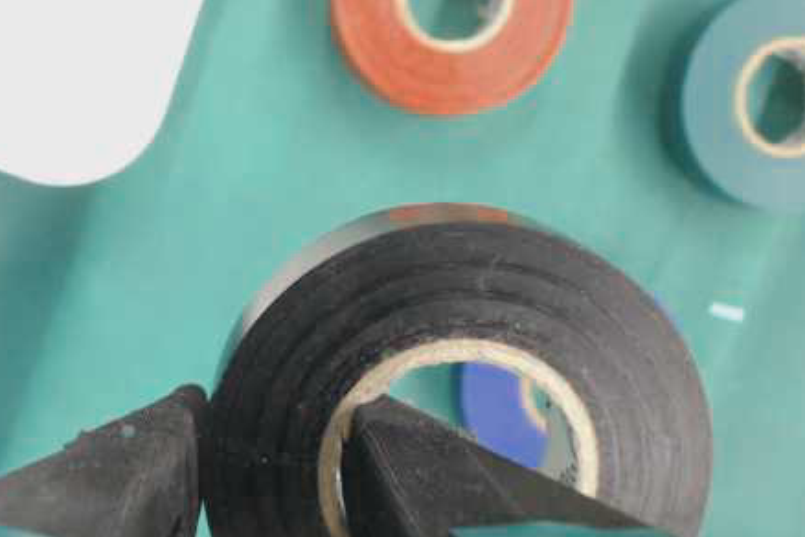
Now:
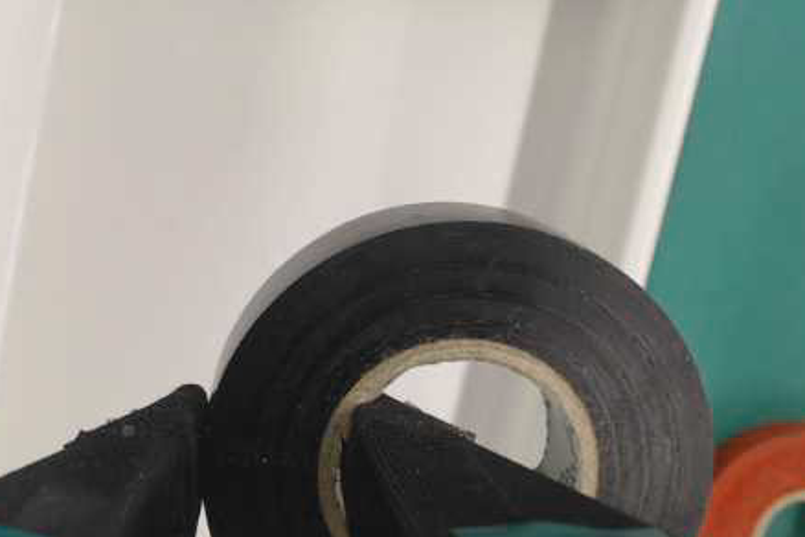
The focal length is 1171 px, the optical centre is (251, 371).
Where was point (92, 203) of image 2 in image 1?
out of view
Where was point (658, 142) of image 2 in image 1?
out of view
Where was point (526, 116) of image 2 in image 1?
out of view
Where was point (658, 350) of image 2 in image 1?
moved
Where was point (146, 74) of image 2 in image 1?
out of view
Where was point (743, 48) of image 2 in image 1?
out of view
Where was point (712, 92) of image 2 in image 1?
out of view
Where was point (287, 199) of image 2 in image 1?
out of view
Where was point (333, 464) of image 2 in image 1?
moved
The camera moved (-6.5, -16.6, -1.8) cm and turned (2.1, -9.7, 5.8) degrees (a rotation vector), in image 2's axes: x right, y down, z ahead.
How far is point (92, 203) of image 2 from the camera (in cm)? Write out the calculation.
Same point in image 1: out of view, so can't triangulate
Depth ≈ 38.8 cm
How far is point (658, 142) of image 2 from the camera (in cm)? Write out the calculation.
Same point in image 1: out of view, so can't triangulate
Depth ≈ 34.8 cm
